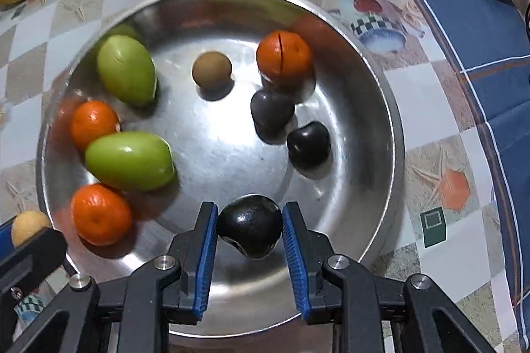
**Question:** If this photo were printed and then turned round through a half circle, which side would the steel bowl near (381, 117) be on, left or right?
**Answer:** left

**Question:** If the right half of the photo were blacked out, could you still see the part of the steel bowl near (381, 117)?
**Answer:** no

